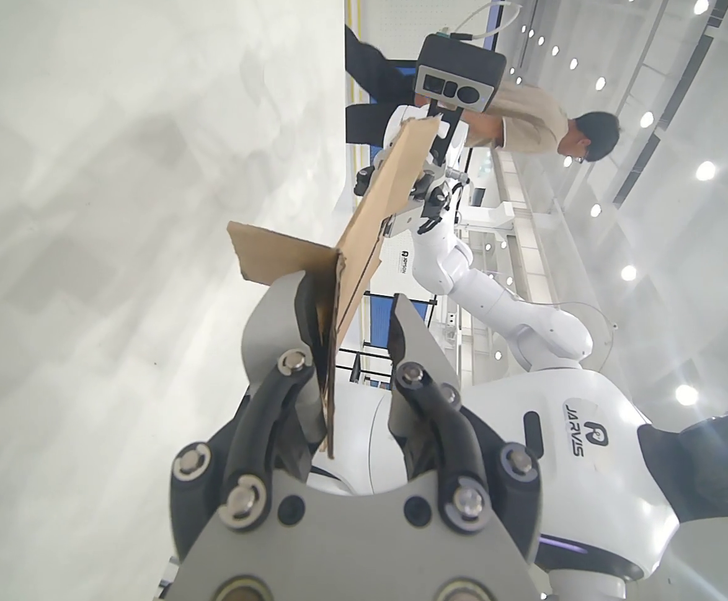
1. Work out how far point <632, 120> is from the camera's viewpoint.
375.3cm
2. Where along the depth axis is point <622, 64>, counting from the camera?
375.7cm
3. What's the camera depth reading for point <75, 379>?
16.1cm
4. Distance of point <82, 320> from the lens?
16.1cm
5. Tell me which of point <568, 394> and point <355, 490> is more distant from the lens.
point <355, 490>
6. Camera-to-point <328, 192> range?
60.9cm
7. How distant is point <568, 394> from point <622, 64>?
573.2cm
